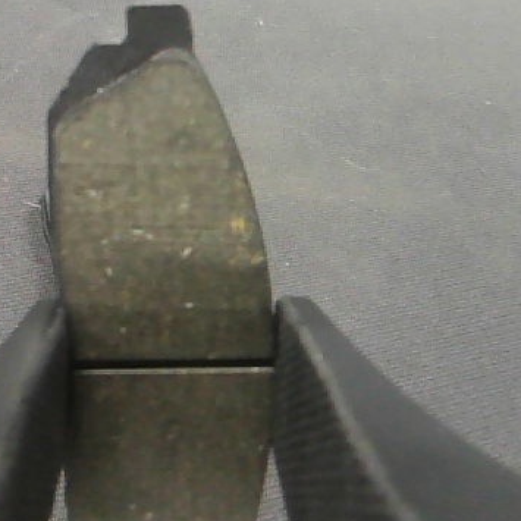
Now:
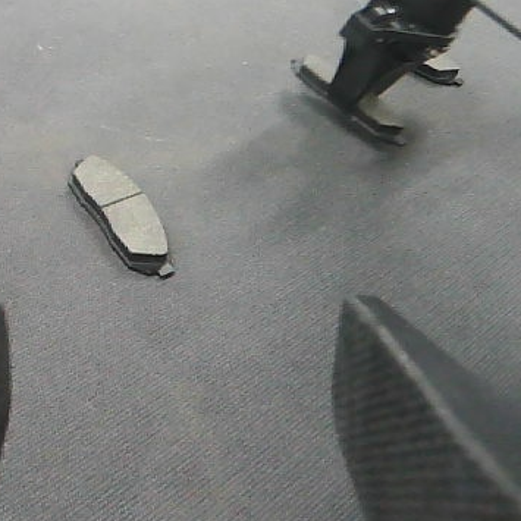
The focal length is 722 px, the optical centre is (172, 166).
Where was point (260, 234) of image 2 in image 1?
[451, 323]
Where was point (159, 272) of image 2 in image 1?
hidden
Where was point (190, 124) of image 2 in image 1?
[403, 159]
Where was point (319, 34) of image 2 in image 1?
out of view
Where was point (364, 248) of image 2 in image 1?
out of view
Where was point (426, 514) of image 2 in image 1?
on the gripper
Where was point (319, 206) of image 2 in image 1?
out of view
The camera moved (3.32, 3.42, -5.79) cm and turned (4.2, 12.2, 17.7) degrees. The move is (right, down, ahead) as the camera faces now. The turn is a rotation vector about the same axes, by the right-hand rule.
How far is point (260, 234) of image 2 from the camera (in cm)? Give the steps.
Same point in image 1: (451, 323)
Lens distortion: small
Corrected for the turn = (451, 323) rotated by (-4.2, -12.2, -17.7) degrees = (330, 301)
Shift in x = 330 - 260 = 70 px
Pixels from centre = 330 - 172 = 158 px
Depth = (focal length * move right - pixels from centre * move ahead) / shift = (722 * 3.32 - 158 * (-5.79)) / 70 = (2397.04 - (-914.82)) / 70 = 3311.86 / 70 = 47.3 cm
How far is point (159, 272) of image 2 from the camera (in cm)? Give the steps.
Same point in image 1: hidden, so can't triangulate
Depth by eye ~ 44.5 cm
